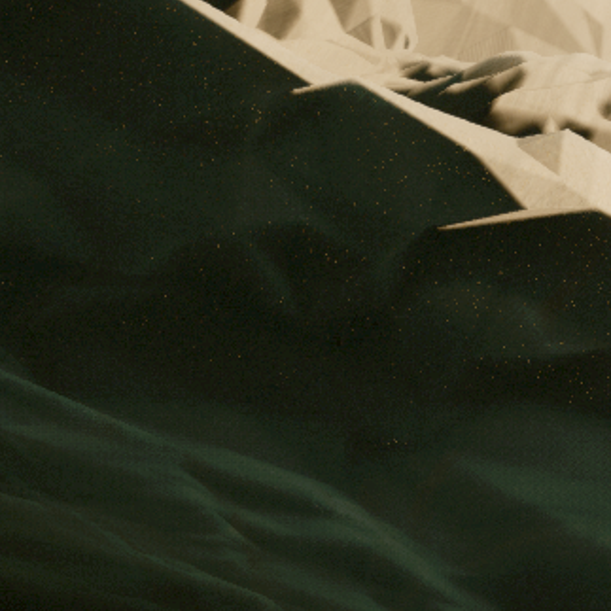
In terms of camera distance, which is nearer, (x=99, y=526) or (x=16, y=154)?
(x=16, y=154)

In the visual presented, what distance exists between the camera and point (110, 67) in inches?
104

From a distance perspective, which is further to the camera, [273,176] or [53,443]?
[53,443]

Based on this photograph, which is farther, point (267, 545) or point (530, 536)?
point (267, 545)

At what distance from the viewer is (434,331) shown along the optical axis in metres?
3.18

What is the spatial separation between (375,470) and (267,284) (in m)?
1.43

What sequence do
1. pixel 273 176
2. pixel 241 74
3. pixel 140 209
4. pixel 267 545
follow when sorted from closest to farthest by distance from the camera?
pixel 241 74 → pixel 273 176 → pixel 140 209 → pixel 267 545

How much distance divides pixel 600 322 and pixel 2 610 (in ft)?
37.3

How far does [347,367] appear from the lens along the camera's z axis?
10.9ft

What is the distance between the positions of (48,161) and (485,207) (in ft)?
7.08

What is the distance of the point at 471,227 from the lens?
8.87 ft

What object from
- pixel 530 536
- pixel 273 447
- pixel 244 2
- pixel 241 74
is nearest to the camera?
pixel 241 74

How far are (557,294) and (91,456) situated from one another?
4045 mm

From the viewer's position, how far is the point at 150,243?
3575mm

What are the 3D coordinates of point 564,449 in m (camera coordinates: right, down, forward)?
(1.61, 0.87, 3.62)

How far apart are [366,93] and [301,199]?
719 mm

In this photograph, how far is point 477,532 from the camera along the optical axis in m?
4.88

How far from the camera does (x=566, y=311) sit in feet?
9.46

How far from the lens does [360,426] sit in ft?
12.0

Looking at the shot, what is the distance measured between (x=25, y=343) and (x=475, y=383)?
7.84ft

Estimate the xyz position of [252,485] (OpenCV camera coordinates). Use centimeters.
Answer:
(-35, 134, 495)

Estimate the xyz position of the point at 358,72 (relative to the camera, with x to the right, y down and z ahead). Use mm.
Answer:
(887, -3802, 9468)

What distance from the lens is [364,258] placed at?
318 cm
